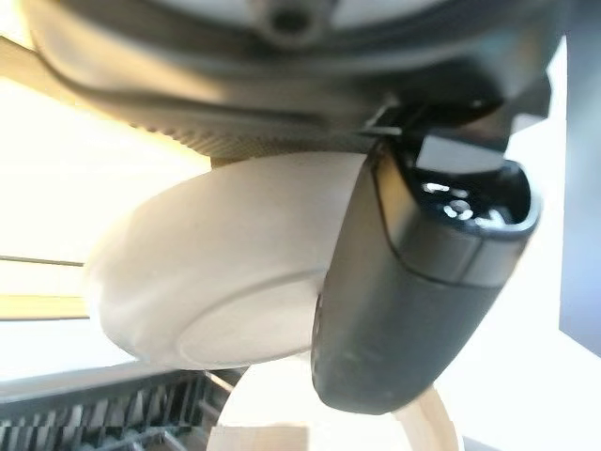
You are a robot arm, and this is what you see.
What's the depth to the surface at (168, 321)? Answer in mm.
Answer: 106 mm
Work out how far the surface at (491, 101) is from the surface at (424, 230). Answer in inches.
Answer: 1.0 in
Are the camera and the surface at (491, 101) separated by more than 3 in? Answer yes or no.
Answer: No
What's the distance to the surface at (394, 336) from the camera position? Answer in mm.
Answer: 68 mm
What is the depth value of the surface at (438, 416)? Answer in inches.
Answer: 7.7 in
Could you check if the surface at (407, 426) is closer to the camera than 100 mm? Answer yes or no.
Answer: No
